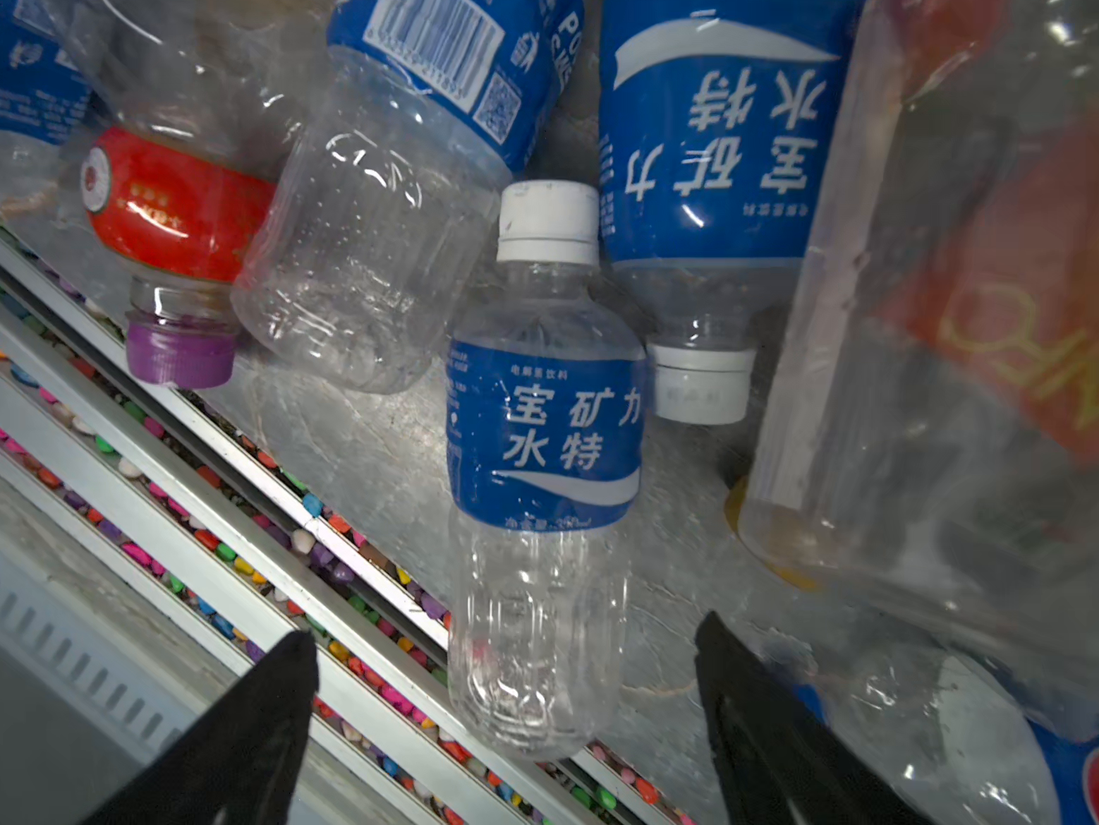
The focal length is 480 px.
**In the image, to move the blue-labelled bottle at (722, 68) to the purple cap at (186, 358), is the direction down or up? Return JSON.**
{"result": "down"}

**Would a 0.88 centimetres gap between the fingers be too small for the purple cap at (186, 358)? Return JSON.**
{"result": true}

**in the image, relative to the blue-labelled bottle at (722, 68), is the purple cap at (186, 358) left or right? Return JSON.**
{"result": "left"}

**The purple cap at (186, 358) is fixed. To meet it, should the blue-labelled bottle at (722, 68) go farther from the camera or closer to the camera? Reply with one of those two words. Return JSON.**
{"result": "farther"}

